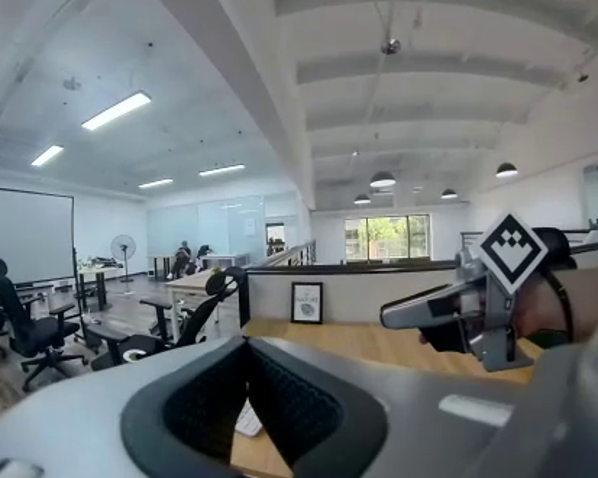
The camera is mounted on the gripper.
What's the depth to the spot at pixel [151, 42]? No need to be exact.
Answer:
About 1.8 meters.
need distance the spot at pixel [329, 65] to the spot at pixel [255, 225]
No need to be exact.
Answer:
About 4.3 meters.
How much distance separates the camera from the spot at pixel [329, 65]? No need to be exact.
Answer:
About 3.2 meters.
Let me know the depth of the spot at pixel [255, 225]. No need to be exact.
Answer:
About 6.2 meters.
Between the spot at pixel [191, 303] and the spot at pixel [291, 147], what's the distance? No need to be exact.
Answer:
About 3.3 meters.
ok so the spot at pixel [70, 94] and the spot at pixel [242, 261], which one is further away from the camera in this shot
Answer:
The spot at pixel [242, 261].
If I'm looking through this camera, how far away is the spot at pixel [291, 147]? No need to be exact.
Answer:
About 2.4 meters.
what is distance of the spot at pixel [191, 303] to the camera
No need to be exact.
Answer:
About 3.7 meters.
